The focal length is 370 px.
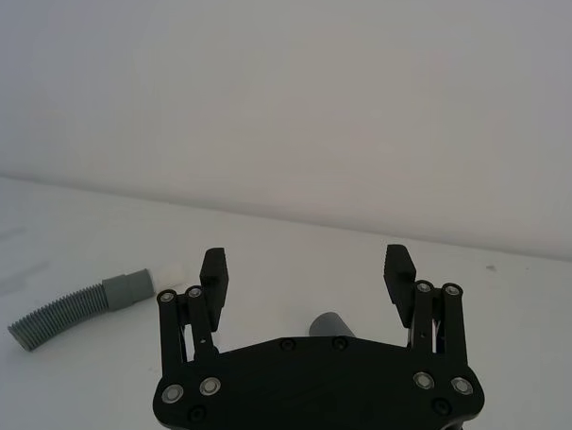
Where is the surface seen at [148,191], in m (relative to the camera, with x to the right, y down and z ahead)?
(-0.205, -0.035, 0.556)

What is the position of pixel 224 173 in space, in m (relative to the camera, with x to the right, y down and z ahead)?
(-0.081, -0.054, 0.487)

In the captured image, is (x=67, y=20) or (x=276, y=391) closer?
(x=276, y=391)

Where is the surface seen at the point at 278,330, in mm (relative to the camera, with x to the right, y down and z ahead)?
(-6, 97, 311)

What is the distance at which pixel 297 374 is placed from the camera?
0.352 feet

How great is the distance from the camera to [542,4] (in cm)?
28.9

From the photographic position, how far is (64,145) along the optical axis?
0.565 m

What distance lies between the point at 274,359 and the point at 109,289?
0.237 m

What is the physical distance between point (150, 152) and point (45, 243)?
17.3cm

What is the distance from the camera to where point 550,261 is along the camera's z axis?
1.269 ft

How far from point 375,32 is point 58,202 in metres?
0.459

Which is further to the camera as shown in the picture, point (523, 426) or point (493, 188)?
point (493, 188)

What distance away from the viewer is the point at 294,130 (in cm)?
41.7

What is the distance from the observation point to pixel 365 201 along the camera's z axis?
42.9cm

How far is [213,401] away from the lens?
10.2cm

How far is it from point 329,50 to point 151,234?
28.7cm

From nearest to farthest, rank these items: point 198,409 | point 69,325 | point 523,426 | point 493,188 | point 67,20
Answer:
point 198,409 → point 523,426 → point 69,325 → point 493,188 → point 67,20

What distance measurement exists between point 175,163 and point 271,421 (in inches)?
18.07

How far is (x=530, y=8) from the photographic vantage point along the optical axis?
0.956 ft

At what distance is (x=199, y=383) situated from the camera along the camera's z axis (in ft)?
0.353

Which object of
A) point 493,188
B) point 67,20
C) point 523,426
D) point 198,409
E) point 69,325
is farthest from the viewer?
point 67,20

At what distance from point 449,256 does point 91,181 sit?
52.9cm
